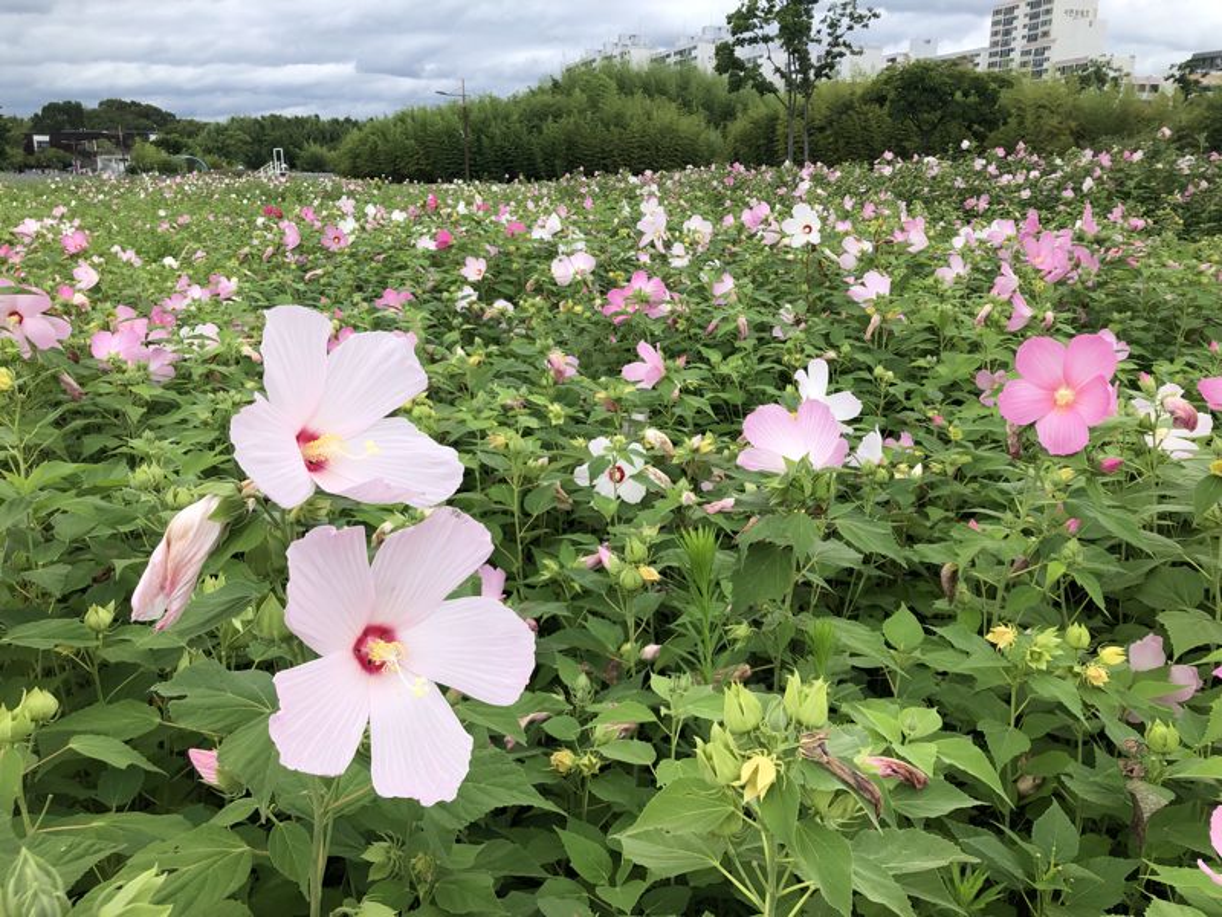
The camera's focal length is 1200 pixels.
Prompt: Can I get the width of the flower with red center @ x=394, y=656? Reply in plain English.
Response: Something like 17.7 cm.

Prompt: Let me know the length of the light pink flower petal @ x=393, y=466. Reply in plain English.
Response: Around 9.9 cm, longest side.

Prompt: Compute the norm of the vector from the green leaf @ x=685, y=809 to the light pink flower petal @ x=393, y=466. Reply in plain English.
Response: About 29.4 cm apart.

